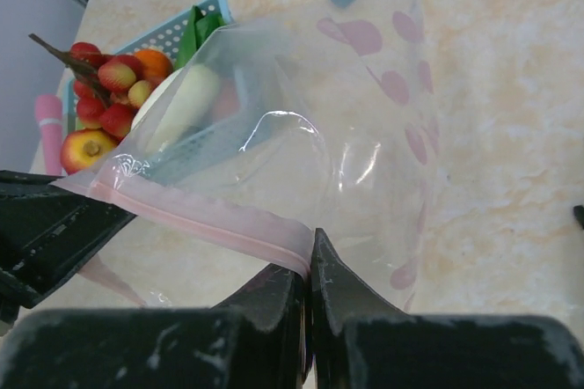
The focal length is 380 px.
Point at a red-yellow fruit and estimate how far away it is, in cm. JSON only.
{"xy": [87, 143], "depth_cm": 45.8}
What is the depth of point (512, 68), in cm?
42.7
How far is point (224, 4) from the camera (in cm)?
50.8
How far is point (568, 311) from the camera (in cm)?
34.2
